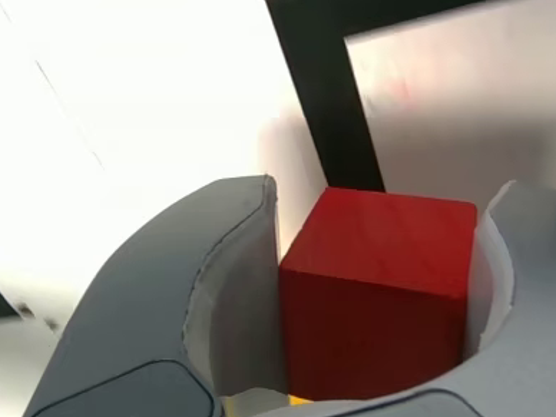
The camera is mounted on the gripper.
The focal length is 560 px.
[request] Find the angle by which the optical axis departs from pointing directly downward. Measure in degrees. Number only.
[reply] 39
